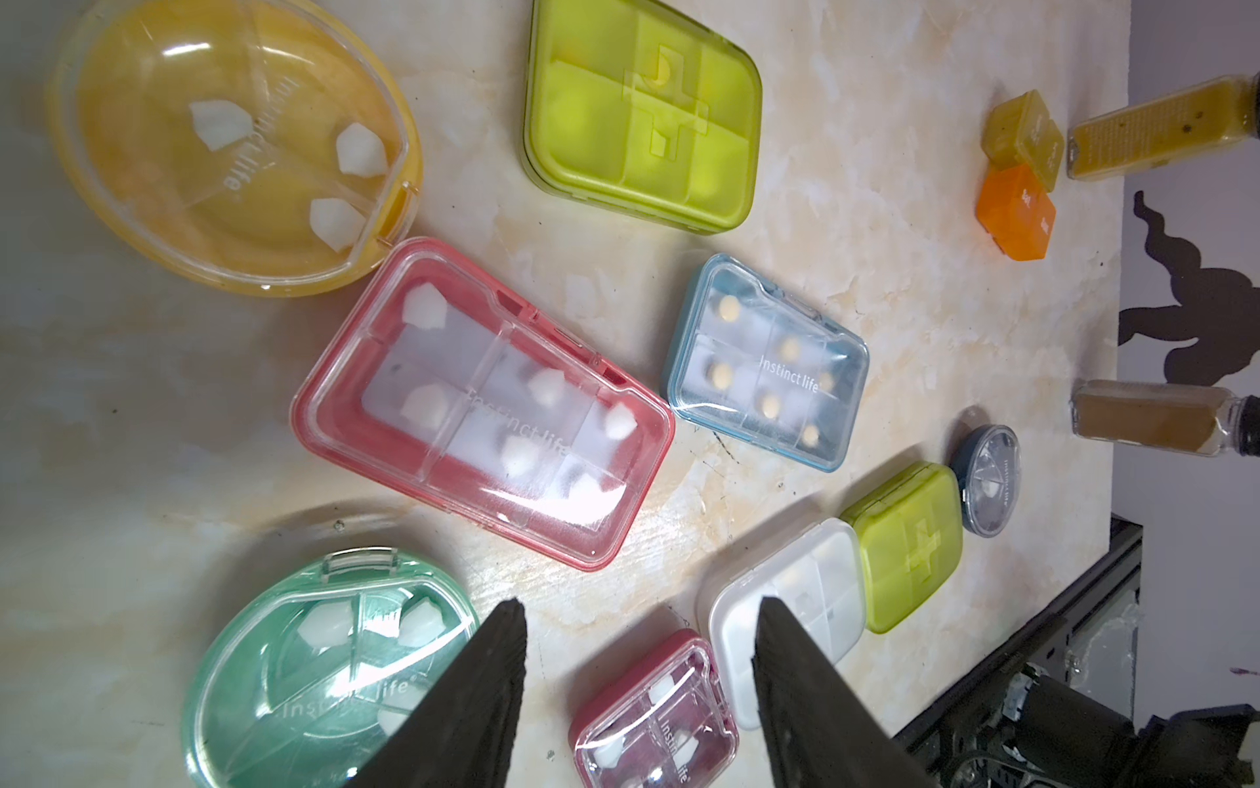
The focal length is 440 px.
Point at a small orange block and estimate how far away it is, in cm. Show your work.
Pixel: (1012, 209)
Opposite edges: (989, 171), (1044, 256)
Apparent span = sqrt((1044 - 989)^2 + (256 - 171)^2) = 101 px
Real span ≈ 7.1 cm
Depth = focal length * real span / apparent span = 440 * 7.1 / 101 = 30.9 cm
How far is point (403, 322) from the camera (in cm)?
13.6
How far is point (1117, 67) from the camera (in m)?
0.41
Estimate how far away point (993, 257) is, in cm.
32.6
